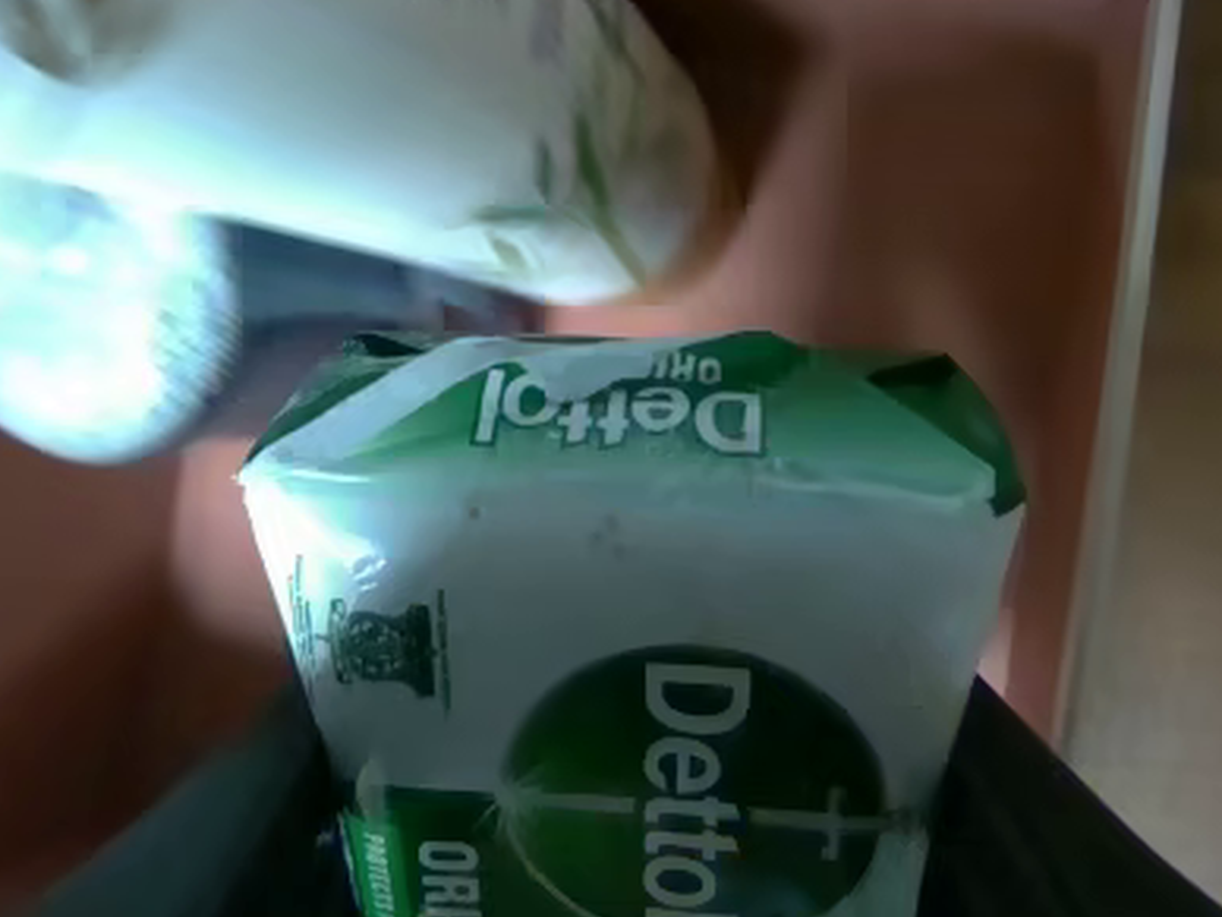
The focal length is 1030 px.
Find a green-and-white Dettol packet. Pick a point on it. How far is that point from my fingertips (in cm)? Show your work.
Where the fingertips would meet: at (634, 740), depth ≈ 9.5 cm
Green-and-white Dettol packet: at (637, 653), depth ≈ 7.0 cm
Forward = object depth − fingertip depth = 7.0 − 9.5 = -2.5 cm
Right of the fingertips ≈ 0.0 cm
Down from the fingertips ≈ -1.5 cm
Straight-line distance = √(forward² + right² + down²) = √((-2.5)² + 0.0² + (-1.5)²) = 2.9 cm
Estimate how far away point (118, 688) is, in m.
0.211
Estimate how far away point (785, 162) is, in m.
0.197
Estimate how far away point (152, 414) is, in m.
0.117
